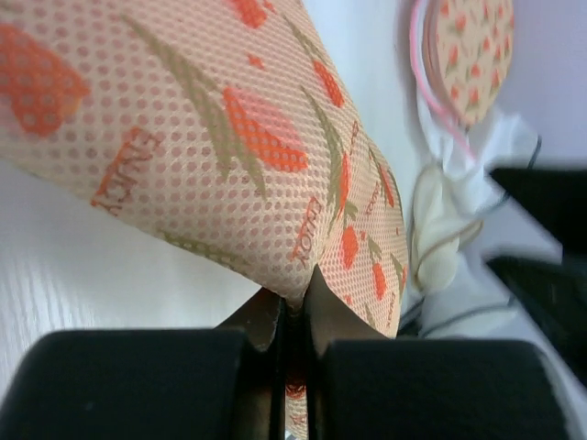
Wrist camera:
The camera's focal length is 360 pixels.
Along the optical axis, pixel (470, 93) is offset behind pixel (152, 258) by 27.6 cm.
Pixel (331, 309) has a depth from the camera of 9.3 cm.
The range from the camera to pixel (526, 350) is 3.4 cm.
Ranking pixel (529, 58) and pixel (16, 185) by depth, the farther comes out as pixel (529, 58).
